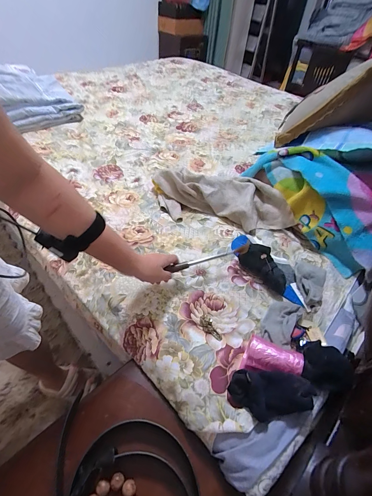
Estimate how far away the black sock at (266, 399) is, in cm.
40.6
